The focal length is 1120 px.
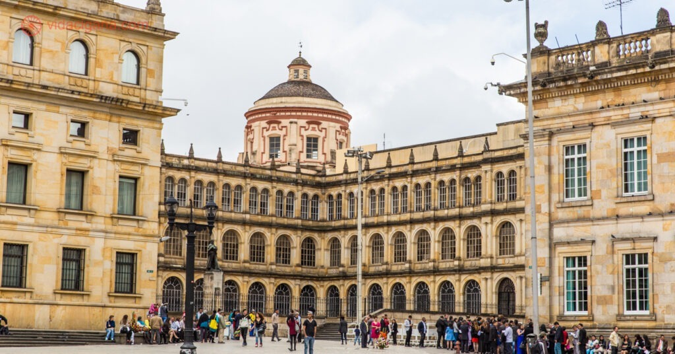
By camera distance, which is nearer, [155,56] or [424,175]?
[155,56]

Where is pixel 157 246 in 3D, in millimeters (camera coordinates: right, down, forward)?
(-7287, 2811, 45281)

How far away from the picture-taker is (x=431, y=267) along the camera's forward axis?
257 ft

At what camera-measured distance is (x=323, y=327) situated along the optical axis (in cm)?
7044

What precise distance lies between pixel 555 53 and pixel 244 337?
619 inches

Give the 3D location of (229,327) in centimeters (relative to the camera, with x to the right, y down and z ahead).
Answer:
(-459, 635, 4744)

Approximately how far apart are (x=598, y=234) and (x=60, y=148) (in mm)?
20291

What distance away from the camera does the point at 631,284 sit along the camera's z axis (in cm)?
3756

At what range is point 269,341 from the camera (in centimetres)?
4953

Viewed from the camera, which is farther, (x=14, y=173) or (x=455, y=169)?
(x=455, y=169)

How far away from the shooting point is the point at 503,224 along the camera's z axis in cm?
7394

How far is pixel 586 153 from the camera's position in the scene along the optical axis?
39.1m

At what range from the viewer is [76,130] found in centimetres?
4372

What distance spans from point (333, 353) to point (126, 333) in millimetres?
8173

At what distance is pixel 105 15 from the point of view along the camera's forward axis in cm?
4481

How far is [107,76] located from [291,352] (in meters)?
13.9

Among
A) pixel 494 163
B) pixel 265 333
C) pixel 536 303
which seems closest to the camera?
pixel 536 303

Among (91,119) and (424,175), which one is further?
(424,175)

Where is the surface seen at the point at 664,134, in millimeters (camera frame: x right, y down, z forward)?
(10864, -1411, 37188)

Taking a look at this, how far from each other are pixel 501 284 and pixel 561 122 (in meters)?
35.0

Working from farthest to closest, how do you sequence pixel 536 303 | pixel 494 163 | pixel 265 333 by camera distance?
pixel 494 163 > pixel 265 333 > pixel 536 303

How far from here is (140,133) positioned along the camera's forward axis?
45312 mm

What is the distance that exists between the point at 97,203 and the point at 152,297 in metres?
4.52
